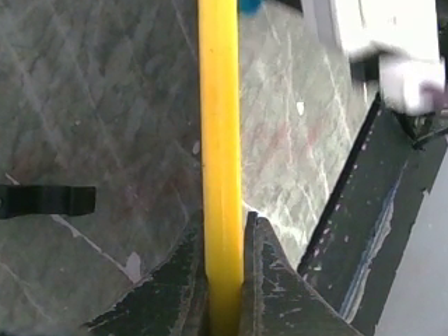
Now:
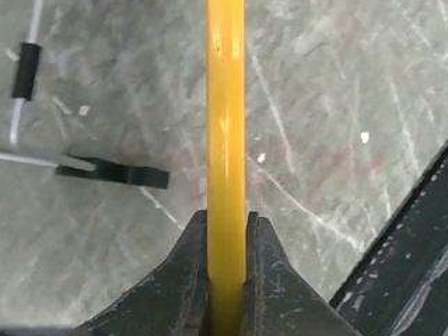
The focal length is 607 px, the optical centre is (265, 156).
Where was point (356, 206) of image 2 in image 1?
[296, 192]
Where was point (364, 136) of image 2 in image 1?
[300, 107]
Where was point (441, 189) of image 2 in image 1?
[370, 159]
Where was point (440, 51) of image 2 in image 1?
hidden
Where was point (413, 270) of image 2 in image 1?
[350, 255]
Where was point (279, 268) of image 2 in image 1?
on the gripper
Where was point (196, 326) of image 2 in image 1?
on the gripper
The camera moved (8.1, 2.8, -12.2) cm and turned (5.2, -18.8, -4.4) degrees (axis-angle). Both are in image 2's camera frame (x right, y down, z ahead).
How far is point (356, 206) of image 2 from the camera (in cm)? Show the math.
Same point in image 1: (296, 192)
Lens distortion: small
With the camera's turn undone = (296, 192) rotated by (-5.2, 18.8, 4.4) degrees = (503, 264)
Parallax in x = 503 - 356 = 147 px
Pixels from centre = 503 - 265 = 238 px
Depth = (focal length · move right - pixels from centre · move ahead) / parallax = (607 · 8.1 - 238 · (-12.2)) / 147 = (4916.7 - (-2903.6)) / 147 = 7820.3 / 147 = 53.2 cm
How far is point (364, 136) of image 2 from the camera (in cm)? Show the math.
Same point in image 1: (300, 107)
Lens distortion: small
With the camera's turn undone = (300, 107) rotated by (-5.2, 18.8, 4.4) degrees = (513, 172)
Parallax in x = 513 - 364 = 149 px
Pixels from centre = 513 - 265 = 248 px
Depth = (focal length · move right - pixels from centre · move ahead) / parallax = (607 · 8.1 - 248 · (-12.2)) / 149 = (4916.7 - (-3025.6)) / 149 = 7942.3 / 149 = 53.3 cm
